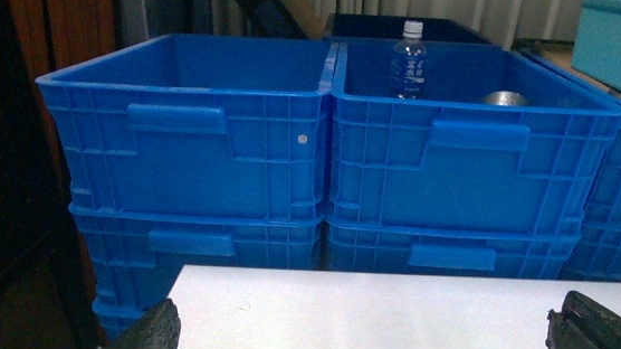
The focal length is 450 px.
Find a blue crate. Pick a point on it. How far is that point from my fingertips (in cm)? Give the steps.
Where the fingertips would meet: at (369, 316), depth ≈ 10.0 cm
Blue crate: at (207, 125), depth ≈ 47.0 cm
Ahead = object depth - fingertip depth = 47.0 - 10.0 = 37.0 cm
Right of the fingertips ≈ -13.7 cm
Down from the fingertips ≈ -11.5 cm
Straight-line distance = √(ahead² + right² + down²) = √(37.0² + (-13.7)² + (-11.5)²) = 41.1 cm
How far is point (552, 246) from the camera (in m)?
0.549
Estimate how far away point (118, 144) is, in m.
0.498
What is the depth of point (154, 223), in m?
0.544
